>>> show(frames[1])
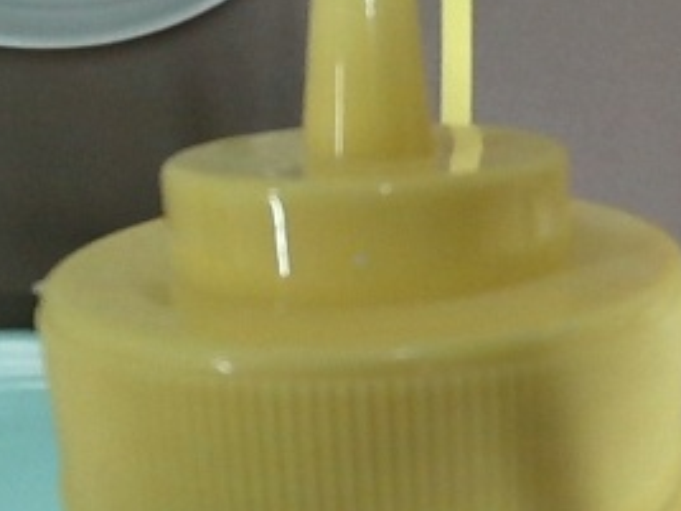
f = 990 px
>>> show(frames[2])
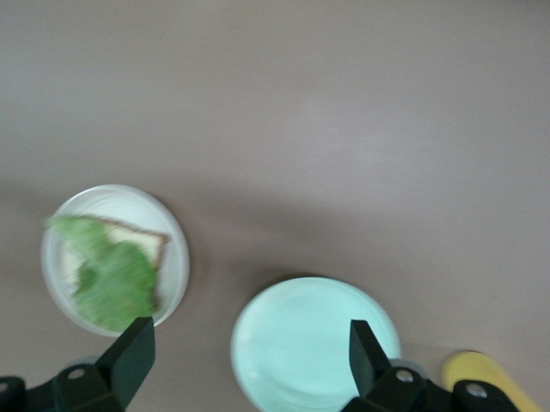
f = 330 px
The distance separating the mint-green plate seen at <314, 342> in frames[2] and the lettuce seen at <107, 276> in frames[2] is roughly 27 cm.
